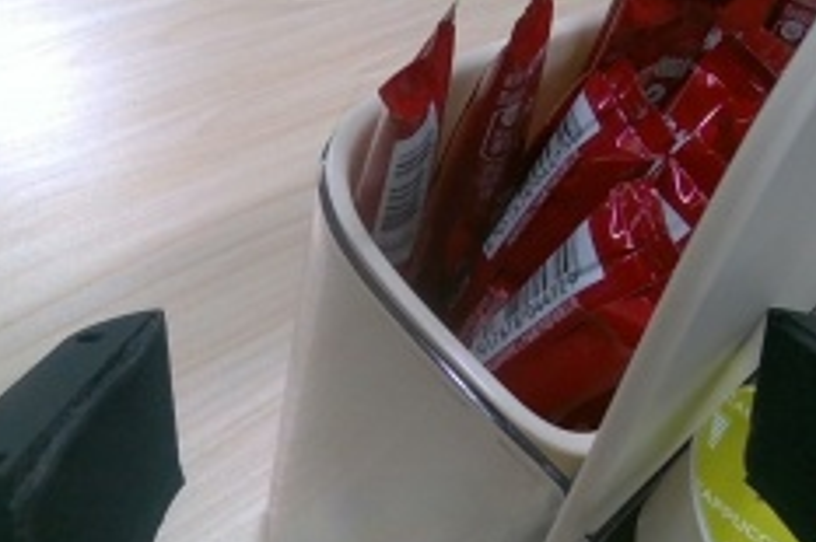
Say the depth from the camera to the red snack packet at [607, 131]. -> Estimated at 12.6 centimetres.
